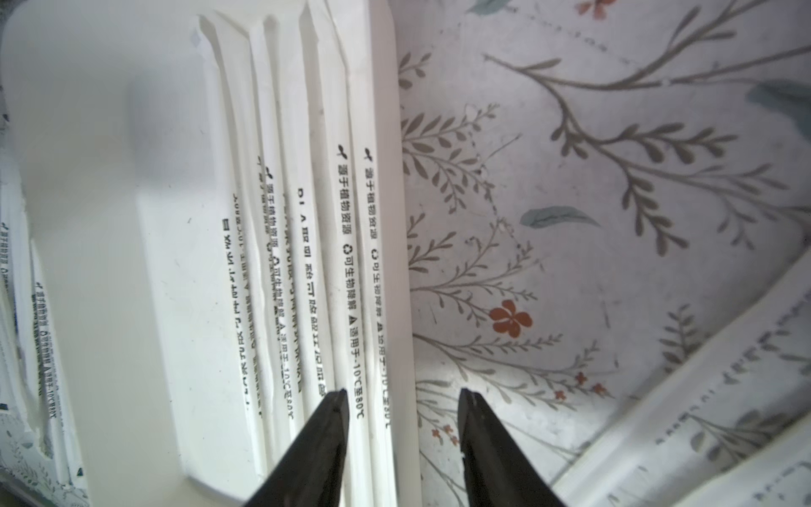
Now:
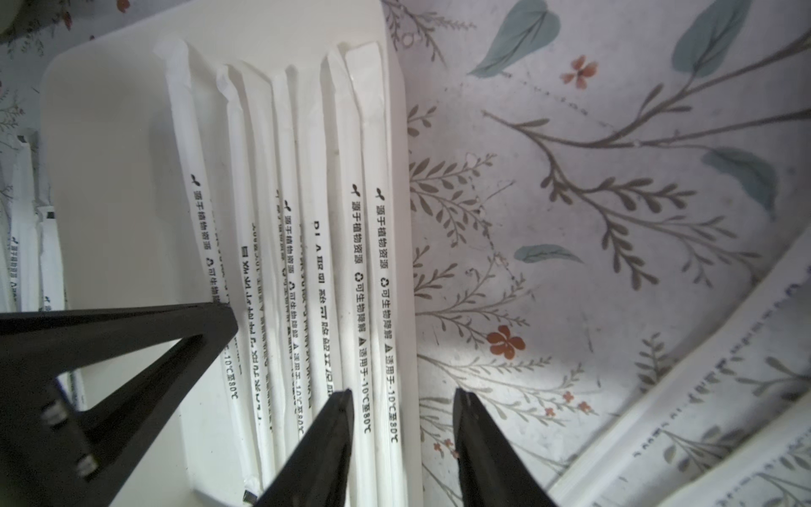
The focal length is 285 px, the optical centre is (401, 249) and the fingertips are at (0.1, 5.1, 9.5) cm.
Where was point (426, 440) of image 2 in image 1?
[424, 425]
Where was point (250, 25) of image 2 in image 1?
out of view
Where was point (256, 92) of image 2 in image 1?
[232, 47]
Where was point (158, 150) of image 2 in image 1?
[135, 120]
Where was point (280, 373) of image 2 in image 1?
[268, 356]
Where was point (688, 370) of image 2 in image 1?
[722, 346]
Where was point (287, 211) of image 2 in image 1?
[269, 179]
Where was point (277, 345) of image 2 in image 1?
[264, 326]
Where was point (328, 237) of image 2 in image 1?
[313, 206]
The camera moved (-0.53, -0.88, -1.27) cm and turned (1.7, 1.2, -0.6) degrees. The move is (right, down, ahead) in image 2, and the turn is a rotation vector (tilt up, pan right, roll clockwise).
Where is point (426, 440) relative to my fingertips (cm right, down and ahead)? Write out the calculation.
Same point in image 1: (424, 425)
Lens distortion: small
Corrected for the turn = (424, 425) rotated by (-1.7, -1.2, 0.6) degrees = (416, 437)
Shift in x = 416 - 426 = -10 px
Pixels from centre = 416 - 401 = 15 px
Depth = (focal length * move right - pixels from centre * move ahead) / shift = (285 * (-0.53) - 15 * (-1.27)) / (-10) = (-151.05 - (-19.05)) / (-10) = -132 / (-10) = 13.2 cm
Right of the camera ~ 1.2 cm
Down from the camera ~ 8.3 cm
Offset = (right, down, depth) - fingertips = (1.2, 8.3, 13.2) - (0.1, 5.1, 9.5) = (1.1, 3.2, 3.7) cm
Is that point where the fingertips would close? no
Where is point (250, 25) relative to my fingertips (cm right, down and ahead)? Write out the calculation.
Same point in image 1: out of view, so can't triangulate
Depth by eye ~ 11.9 cm
Right of the camera ~ -6.3 cm
Down from the camera ~ -8.7 cm
Offset = (right, down, depth) - fingertips = (-6.3, -8.7, 11.9) - (0.1, 5.1, 9.5) = (-6.4, -13.8, 2.4) cm
Is that point where the fingertips would close? no
